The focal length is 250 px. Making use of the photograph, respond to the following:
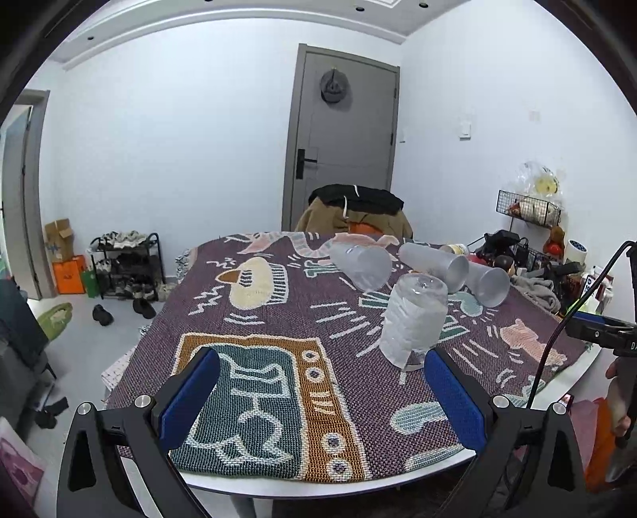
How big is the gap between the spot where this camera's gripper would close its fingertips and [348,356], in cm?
17.4

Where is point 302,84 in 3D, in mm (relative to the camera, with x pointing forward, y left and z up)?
(1457, 141, 1478)

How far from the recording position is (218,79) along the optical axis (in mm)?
1296

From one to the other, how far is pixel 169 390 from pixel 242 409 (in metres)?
0.158

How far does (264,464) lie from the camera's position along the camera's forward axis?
14.7 centimetres

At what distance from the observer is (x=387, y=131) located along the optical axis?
1766 millimetres

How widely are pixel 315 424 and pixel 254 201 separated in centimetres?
181.4

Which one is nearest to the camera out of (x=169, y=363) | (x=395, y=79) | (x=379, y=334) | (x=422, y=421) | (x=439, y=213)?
(x=422, y=421)

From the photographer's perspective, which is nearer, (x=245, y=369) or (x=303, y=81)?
(x=245, y=369)

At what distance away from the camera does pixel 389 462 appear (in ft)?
0.517

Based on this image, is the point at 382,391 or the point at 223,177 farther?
the point at 223,177

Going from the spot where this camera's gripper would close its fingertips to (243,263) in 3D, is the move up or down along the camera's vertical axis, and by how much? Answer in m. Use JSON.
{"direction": "up", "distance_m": 0.064}

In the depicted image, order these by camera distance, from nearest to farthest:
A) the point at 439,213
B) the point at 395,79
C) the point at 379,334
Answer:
the point at 379,334, the point at 439,213, the point at 395,79

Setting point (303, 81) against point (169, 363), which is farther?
point (303, 81)

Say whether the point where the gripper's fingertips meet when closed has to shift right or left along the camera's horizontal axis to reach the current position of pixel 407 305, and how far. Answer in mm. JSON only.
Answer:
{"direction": "right", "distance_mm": 91}

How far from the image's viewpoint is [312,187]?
6.025ft

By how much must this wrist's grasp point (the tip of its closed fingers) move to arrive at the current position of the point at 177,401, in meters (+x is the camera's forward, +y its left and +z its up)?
(-0.065, 0.049, -0.008)

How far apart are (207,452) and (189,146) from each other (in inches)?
77.10

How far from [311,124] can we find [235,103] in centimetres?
62.5

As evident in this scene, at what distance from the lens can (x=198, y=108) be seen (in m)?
1.360

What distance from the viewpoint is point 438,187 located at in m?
1.384

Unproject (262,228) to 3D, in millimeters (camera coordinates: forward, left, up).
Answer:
(1887, 458, 381)

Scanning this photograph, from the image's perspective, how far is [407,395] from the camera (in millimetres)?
234

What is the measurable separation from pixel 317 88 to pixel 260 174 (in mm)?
841

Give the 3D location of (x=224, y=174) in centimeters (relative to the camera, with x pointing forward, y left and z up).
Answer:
(163.7, 72.7, 77.5)

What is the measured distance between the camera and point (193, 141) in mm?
1464

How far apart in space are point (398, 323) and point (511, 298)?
43.1cm
